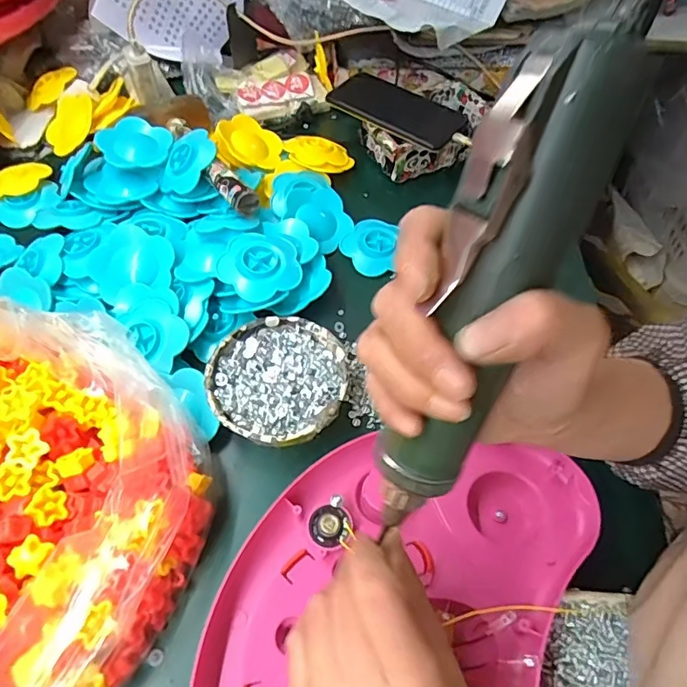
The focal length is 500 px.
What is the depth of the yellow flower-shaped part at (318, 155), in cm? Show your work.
Edge pixels: (282, 147), (354, 161)
Real size ≈ 8.9 cm
Apparent size = √((354 − 282)² + (161 − 147)²) = 73 px
Distance = focal length × real size ÷ apparent size = 500 × 8.9 ÷ 73 = 61.0 cm
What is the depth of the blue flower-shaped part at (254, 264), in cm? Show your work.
Edge pixels: (216, 267), (301, 267)
Real size ≈ 8.1 cm
Apparent size = 301 − 216 = 85 px
Distance = focal length × real size ÷ apparent size = 500 × 8.1 ÷ 85 = 47.6 cm
